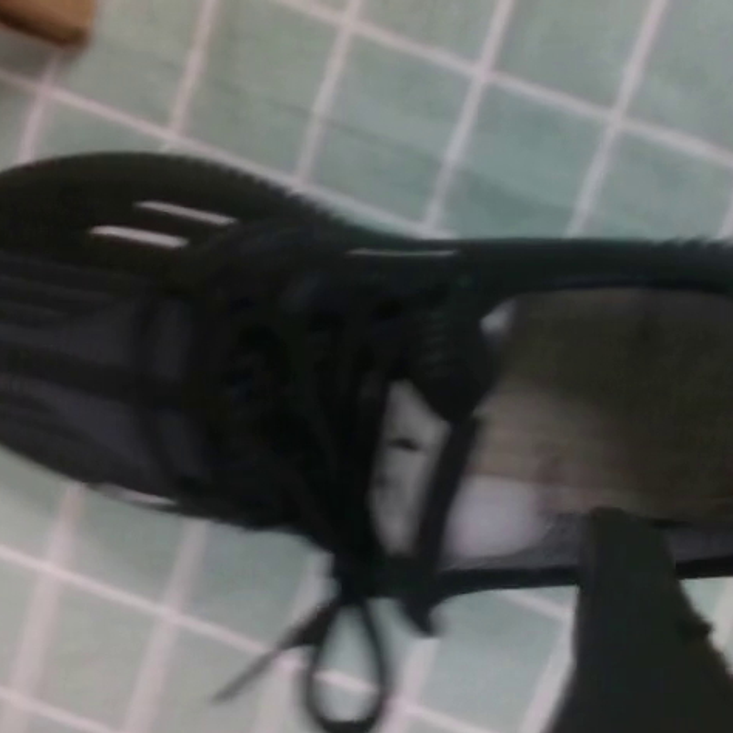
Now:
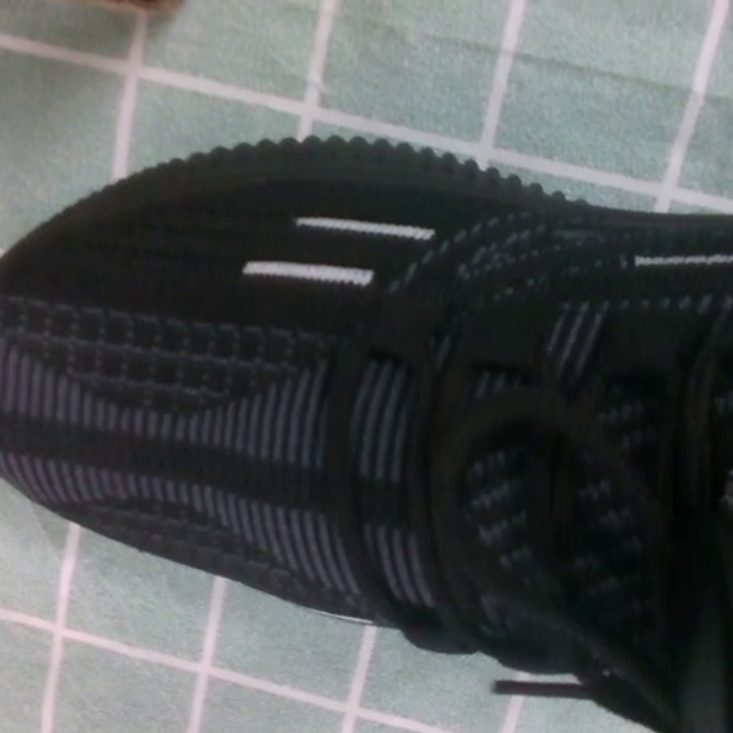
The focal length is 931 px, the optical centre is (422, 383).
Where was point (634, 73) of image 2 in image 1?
[407, 143]
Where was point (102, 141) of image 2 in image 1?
[15, 140]
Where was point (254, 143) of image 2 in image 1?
[124, 152]
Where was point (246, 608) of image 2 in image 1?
[86, 518]
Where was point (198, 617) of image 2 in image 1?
[47, 522]
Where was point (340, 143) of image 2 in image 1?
[191, 164]
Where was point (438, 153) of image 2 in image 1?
[264, 181]
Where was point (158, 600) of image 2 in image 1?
[16, 505]
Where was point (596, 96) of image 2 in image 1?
[379, 156]
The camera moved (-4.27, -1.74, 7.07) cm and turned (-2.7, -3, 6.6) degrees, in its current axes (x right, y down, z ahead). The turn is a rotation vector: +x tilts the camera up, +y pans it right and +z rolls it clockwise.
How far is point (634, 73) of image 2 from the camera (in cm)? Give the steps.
In image 1: (407, 143)
Lens distortion: small
With the camera's turn undone = (407, 143) rotated by (2.7, 3, -6.6) degrees = (425, 96)
Disparity in x = 425 - 634 = -209 px
Pixels from centre = 425 - 422 = 3 px
Depth = (focal length * move right - pixels from centre * move ahead) / disparity = (931 * (-4.27) - 3 * 7.07) / (-209) = (-3975.37 - 21.21) / (-209) = -3996.58 / (-209) = 19.1 cm
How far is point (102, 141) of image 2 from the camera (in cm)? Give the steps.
In image 1: (15, 140)
Lens distortion: small
With the camera's turn undone = (15, 140) rotated by (2.7, 3, -6.6) degrees = (40, 144)
Disparity in x = 40 - 102 = -62 px
Pixels from centre = 40 - 422 = -382 px
Depth = (focal length * move right - pixels from centre * move ahead) / disparity = (931 * (-4.27) - (-382) * 7.07) / (-62) = (-3975.37 - (-2700.74)) / (-62) = -1274.63 / (-62) = 20.6 cm
